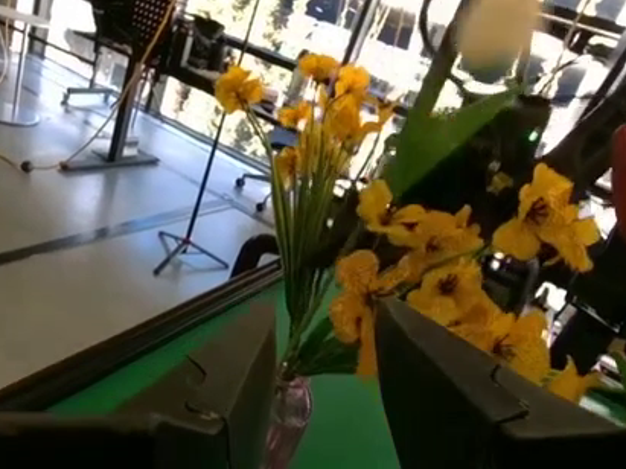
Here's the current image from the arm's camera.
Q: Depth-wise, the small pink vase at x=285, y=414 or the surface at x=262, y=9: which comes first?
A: Going with the small pink vase at x=285, y=414.
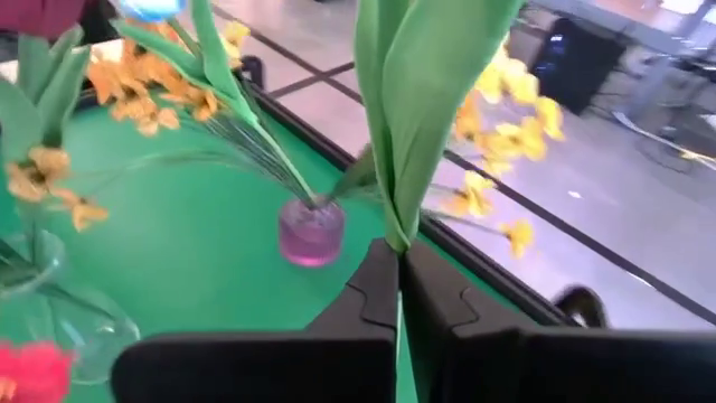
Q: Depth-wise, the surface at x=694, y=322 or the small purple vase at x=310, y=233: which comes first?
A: Going with the small purple vase at x=310, y=233.
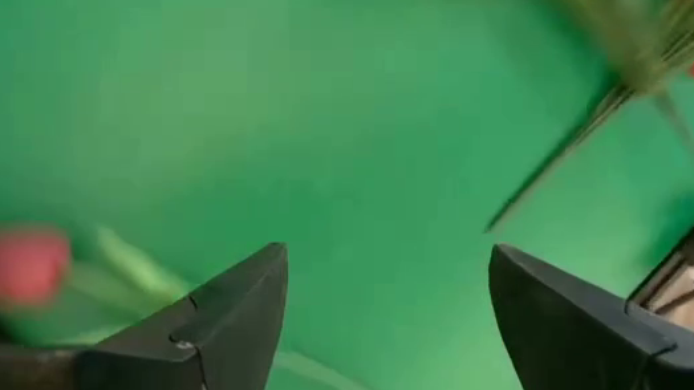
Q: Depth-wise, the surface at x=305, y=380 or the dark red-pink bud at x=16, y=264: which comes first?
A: Going with the dark red-pink bud at x=16, y=264.
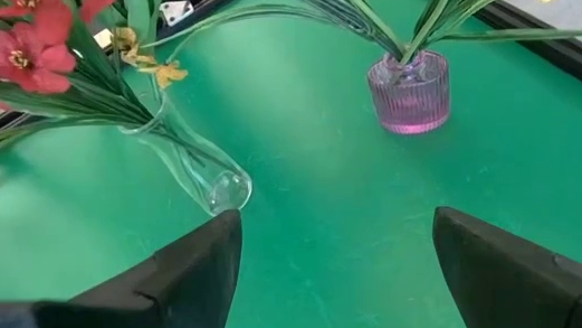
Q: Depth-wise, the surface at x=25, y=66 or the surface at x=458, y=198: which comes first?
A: Going with the surface at x=25, y=66.
